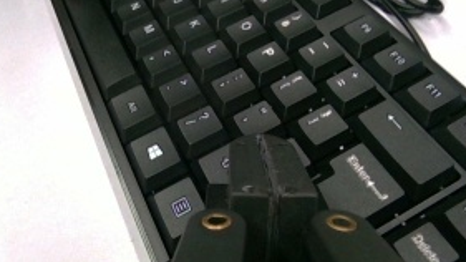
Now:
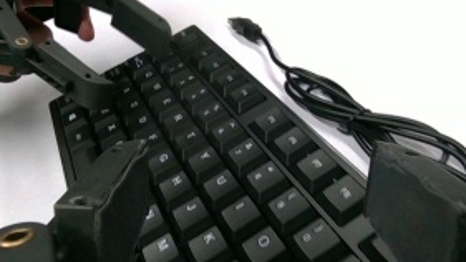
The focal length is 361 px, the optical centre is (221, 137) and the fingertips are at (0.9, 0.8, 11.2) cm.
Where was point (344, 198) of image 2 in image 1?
out of view
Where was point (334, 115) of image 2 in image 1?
out of view
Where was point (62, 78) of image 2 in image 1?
out of view
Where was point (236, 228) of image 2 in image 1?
[221, 16]
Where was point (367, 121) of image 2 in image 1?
out of view
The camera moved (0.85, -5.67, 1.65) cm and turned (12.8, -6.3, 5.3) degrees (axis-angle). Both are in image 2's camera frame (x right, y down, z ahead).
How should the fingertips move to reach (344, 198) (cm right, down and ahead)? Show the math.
Same point in image 1: out of view, so can't triangulate
Depth ≈ 14.8 cm
Right of the camera = (x - centre x) · depth / focal length = (344 - 221) · 14.8 / 361 = 5.0 cm
Down from the camera = (y - centre y) · depth / focal length = (198 - 137) · 14.8 / 361 = 2.5 cm
From the fingertips = (right, down, depth) - fingertips = (5.0, 2.5, 14.8) - (0.9, 0.8, 11.2) = (4.1, 1.7, 3.6) cm
Between the fingers? no
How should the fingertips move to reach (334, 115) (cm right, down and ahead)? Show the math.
Same point in image 1: out of view, so can't triangulate
Depth ≈ 19.6 cm
Right of the camera = (x - centre x) · depth / focal length = (334 - 221) · 19.6 / 361 = 6.1 cm
Down from the camera = (y - centre y) · depth / focal length = (115 - 137) · 19.6 / 361 = -1.2 cm
From the fingertips = (right, down, depth) - fingertips = (6.1, -1.2, 19.6) - (0.9, 0.8, 11.2) = (5.2, -2.0, 8.4) cm
Between the fingers? no
